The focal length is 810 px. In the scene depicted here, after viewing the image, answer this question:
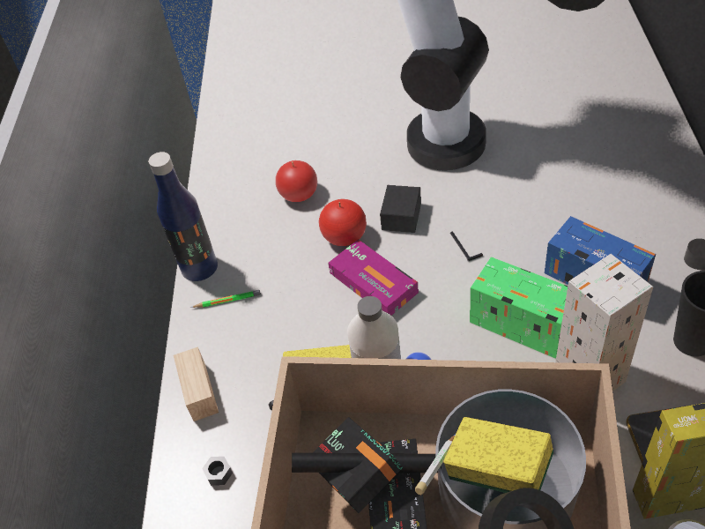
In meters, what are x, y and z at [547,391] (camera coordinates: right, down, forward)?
(0.244, 0.158, 1.008)

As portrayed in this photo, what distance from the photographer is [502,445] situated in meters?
0.91

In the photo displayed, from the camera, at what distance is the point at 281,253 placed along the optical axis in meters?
1.30

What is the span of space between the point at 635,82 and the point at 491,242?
48.2 cm

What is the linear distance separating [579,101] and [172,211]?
77.0 centimetres

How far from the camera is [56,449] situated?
1080mm

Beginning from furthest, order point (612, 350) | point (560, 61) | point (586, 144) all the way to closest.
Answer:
point (560, 61) → point (586, 144) → point (612, 350)

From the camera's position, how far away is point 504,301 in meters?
1.09

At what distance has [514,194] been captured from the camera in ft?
4.38

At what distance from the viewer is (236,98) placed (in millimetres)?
1578

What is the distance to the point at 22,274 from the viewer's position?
3.375 feet

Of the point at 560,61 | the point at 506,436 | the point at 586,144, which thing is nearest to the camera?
the point at 506,436

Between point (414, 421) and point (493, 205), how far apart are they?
0.42 meters

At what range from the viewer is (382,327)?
1008 mm

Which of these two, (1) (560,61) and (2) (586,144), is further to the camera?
(1) (560,61)

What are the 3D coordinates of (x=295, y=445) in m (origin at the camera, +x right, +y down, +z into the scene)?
(-0.075, 0.239, 1.065)

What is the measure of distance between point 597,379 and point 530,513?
0.592 ft

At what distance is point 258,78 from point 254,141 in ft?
0.62

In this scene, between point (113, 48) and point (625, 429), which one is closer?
point (625, 429)

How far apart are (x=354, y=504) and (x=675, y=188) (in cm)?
76.7

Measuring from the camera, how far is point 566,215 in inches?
50.86

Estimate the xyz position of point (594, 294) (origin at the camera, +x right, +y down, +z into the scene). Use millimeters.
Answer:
(279, 34, 932)
